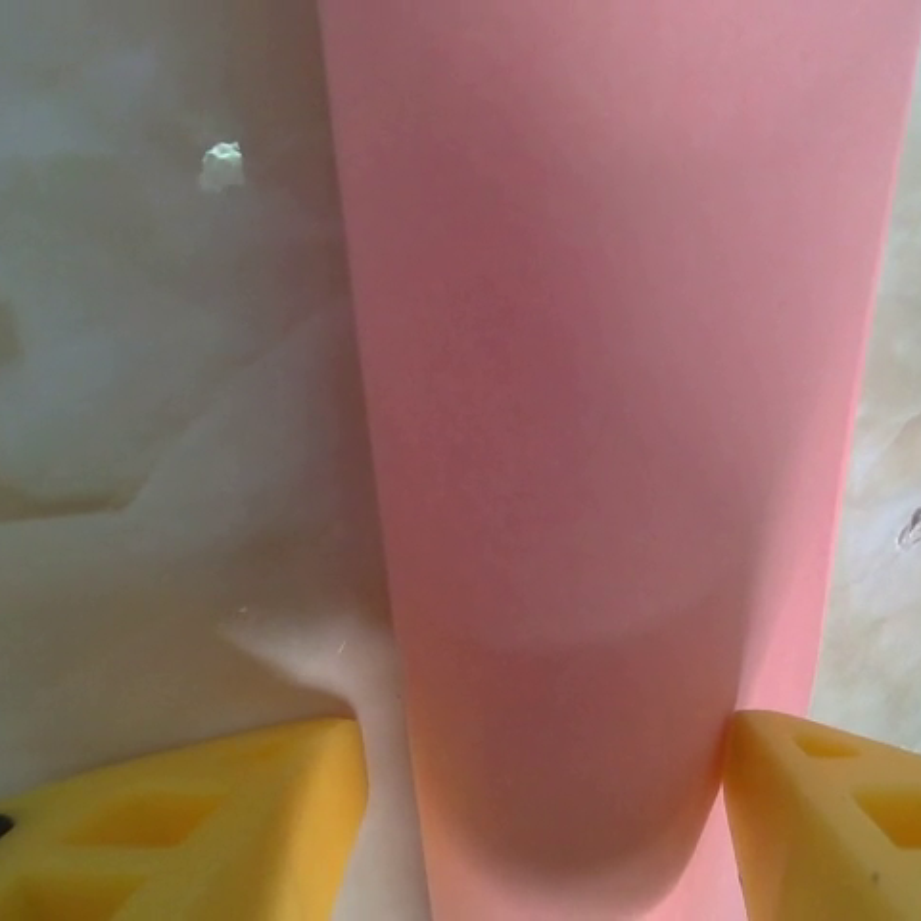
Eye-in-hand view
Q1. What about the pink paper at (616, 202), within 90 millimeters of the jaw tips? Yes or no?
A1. yes

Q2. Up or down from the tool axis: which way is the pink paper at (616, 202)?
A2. up

